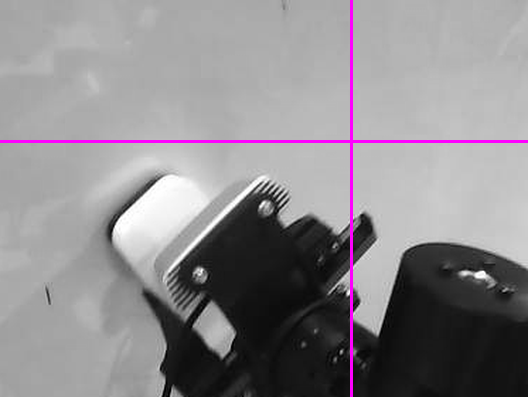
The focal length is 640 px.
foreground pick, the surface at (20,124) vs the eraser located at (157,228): the surface at (20,124)
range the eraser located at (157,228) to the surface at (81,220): 4.5 cm
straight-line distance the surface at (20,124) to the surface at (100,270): 10.6 cm
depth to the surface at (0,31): 30.4 cm
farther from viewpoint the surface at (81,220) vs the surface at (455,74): the surface at (455,74)
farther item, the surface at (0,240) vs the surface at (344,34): the surface at (344,34)
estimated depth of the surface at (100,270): 38.5 cm
